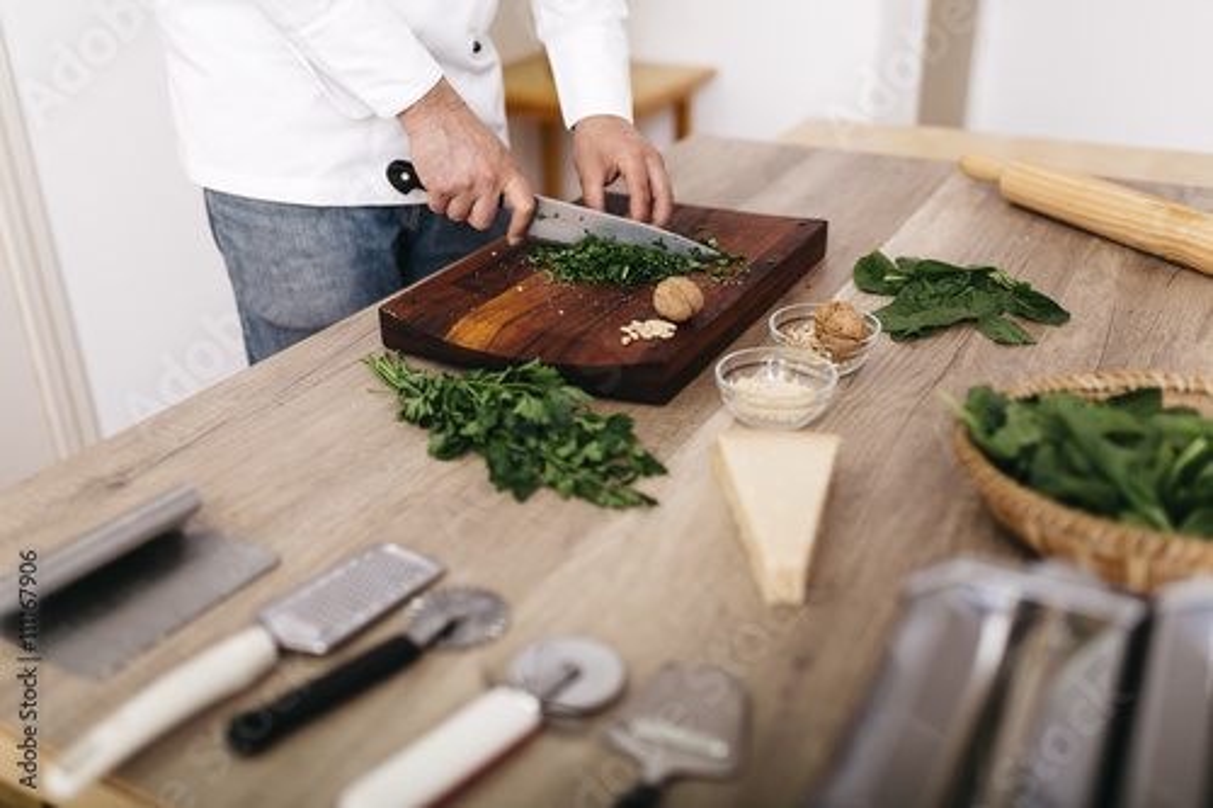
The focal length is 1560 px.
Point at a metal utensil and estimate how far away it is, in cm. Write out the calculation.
Pixel: (246, 656)
Endpoints: (47, 782), (430, 559)
Size in the image = √((430 - 47)² + (782 - 559)²) = 443 px
True size ≈ 26.4 cm
Depth = focal length × true size / size in the image = 1560 × 26.4 / 443 = 93.0 cm
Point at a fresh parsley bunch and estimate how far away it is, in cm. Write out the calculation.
Pixel: (525, 430)
Endpoints: (365, 360), (663, 471)
Size in the image = √((663 - 365)² + (471 - 360)²) = 318 px
True size ≈ 23.1 cm
Depth = focal length × true size / size in the image = 1560 × 23.1 / 318 = 113.3 cm
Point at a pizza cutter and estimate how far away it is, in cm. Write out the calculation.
Pixel: (377, 663)
Endpoints: (229, 743), (498, 598)
Size in the image = √((498 - 229)² + (743 - 598)²) = 306 px
True size ≈ 18.4 cm
Depth = focal length × true size / size in the image = 1560 × 18.4 / 306 = 93.8 cm
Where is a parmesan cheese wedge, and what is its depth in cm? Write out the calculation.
Pixel: (777, 501)
Endpoints: (770, 433), (787, 602)
Size in the image = √((787 - 770)² + (602 - 433)²) = 170 px
True size ≈ 11.3 cm
Depth = focal length × true size / size in the image = 1560 × 11.3 / 170 = 103.7 cm
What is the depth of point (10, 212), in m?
1.886
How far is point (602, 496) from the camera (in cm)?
107.9
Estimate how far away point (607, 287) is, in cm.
134.8
